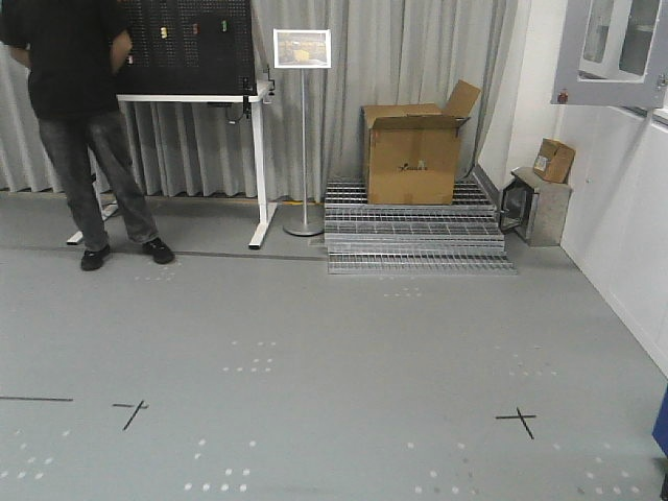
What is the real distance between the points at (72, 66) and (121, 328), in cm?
119.1
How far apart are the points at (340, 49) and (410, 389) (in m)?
2.224
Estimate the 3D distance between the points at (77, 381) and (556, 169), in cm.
258.0
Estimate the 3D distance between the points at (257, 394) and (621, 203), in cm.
176.7
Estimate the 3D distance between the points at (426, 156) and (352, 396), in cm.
146.0
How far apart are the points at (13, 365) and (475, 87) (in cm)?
288.4
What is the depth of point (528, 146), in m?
3.248
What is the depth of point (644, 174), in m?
2.077
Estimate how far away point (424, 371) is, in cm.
202.3
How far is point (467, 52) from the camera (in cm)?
310.6
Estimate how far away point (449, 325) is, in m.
2.252
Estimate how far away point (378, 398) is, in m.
1.870
